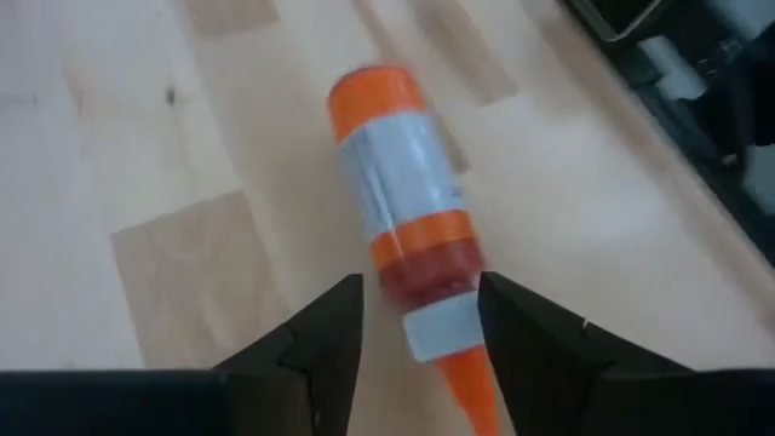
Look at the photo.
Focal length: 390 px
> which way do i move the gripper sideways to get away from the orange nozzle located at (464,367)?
Left
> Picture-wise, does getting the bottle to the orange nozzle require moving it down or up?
Down
